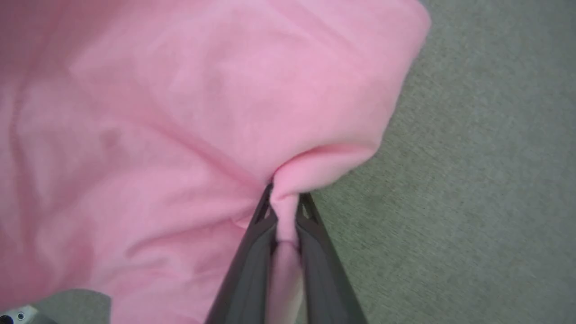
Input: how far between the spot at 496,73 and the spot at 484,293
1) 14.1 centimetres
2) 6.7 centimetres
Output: 1)
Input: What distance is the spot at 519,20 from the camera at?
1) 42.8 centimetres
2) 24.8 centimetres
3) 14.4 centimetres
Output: 3)
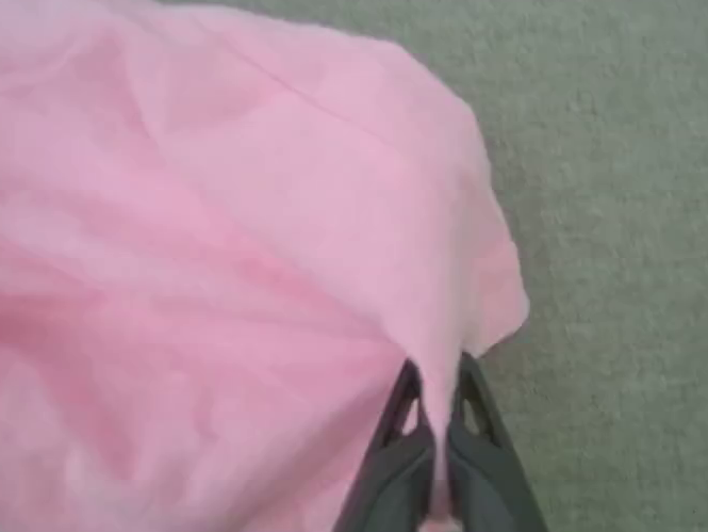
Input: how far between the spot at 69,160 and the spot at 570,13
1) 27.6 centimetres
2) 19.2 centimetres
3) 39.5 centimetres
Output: 2)
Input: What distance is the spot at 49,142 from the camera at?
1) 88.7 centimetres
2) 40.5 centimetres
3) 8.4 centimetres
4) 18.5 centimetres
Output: 4)
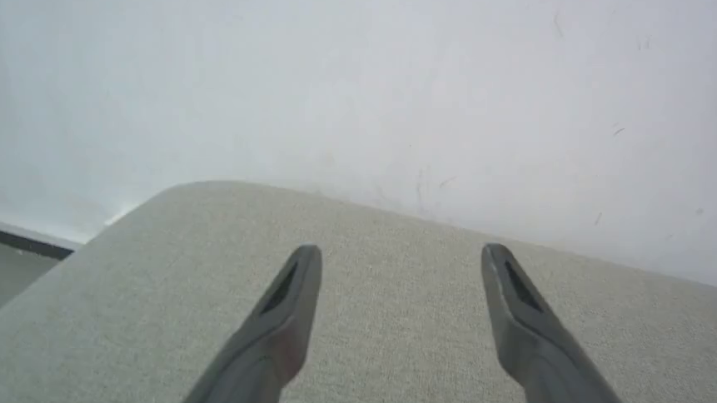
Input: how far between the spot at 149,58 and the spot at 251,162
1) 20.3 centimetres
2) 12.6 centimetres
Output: 1)
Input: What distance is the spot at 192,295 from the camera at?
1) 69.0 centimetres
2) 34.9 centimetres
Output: 2)
